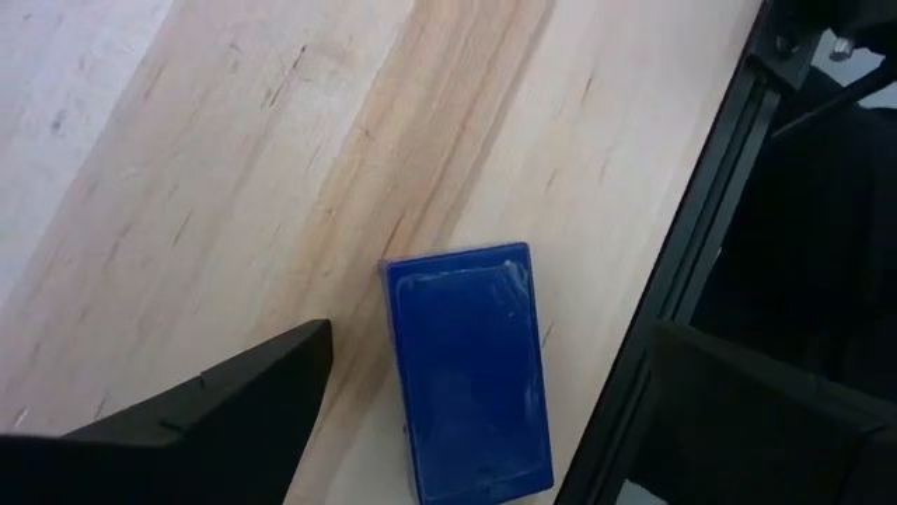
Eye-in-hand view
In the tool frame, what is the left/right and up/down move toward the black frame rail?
59 mm to the right, 7 mm up
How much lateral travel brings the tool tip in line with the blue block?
7 mm to the left
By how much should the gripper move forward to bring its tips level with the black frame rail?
27 mm
